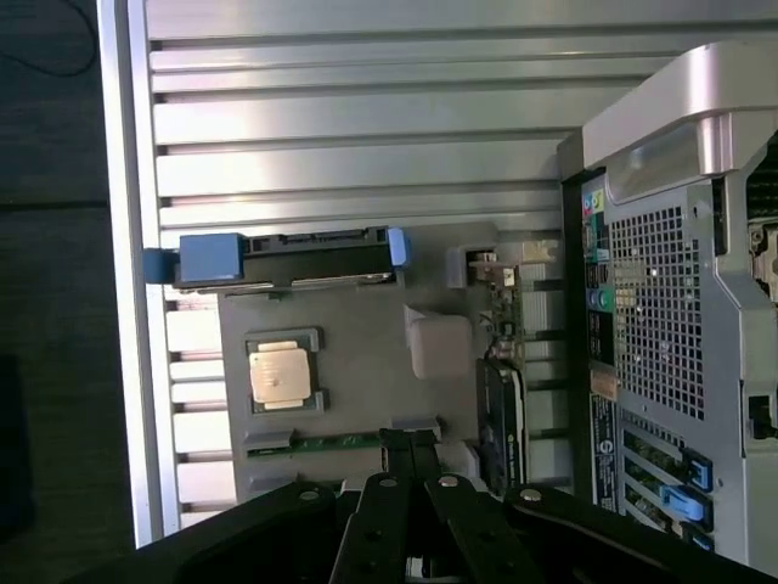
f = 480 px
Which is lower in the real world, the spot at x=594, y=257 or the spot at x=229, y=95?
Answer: The spot at x=229, y=95
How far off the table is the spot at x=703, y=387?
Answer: 14.4 cm
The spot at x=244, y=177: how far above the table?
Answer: 0.0 cm
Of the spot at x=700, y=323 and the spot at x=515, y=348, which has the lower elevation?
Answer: The spot at x=515, y=348
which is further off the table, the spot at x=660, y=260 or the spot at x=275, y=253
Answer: The spot at x=275, y=253
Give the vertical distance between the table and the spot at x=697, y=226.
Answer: 14.4 cm
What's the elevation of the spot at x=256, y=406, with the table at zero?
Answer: 1.8 cm
